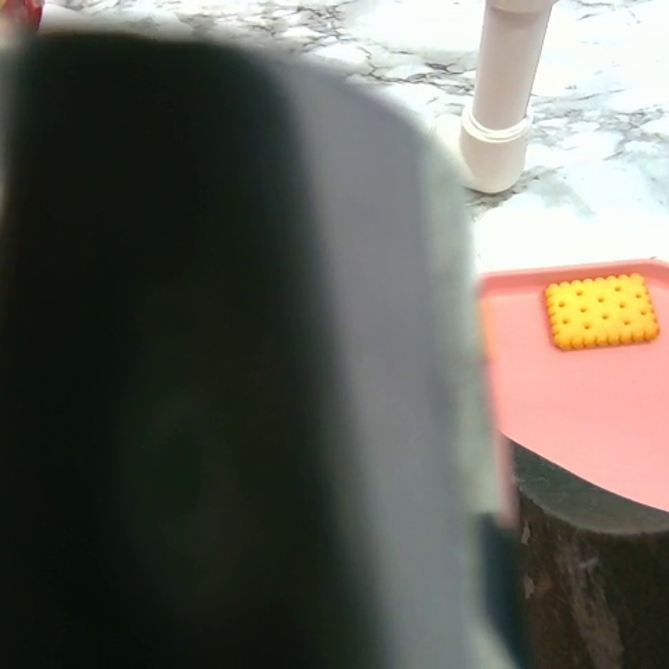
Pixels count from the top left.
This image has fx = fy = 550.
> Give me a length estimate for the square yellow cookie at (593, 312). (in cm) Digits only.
4.7
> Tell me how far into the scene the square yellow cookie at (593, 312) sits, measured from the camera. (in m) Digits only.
0.253
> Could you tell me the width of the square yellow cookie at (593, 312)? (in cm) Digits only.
3.3
